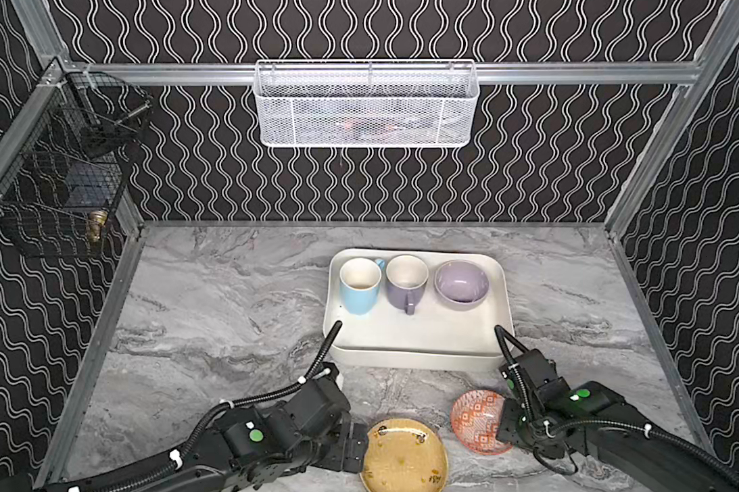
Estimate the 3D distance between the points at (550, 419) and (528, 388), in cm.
7.7
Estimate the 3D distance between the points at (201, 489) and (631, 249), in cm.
111.8
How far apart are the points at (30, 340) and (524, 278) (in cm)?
98.5
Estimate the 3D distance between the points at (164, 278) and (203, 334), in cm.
18.6
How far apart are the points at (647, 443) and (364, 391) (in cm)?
51.1
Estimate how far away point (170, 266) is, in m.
1.15
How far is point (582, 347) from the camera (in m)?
1.02
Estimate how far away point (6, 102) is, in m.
0.81
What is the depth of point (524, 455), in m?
0.88
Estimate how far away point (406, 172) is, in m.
1.16
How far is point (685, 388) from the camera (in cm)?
101.1
